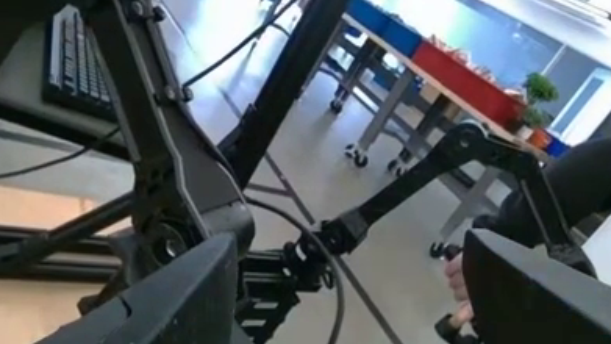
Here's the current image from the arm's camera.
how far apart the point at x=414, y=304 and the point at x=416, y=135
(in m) My estimate is 1.797 meters.
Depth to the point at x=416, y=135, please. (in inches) Looks like 168.3 inches.
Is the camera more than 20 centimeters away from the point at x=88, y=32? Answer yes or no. yes
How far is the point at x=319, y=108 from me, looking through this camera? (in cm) About 516.0 centimeters.
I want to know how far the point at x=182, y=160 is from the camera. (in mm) I'd estimate 327 millimeters.
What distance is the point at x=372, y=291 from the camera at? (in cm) The point at x=372, y=291 sits about 273.3 centimeters away.
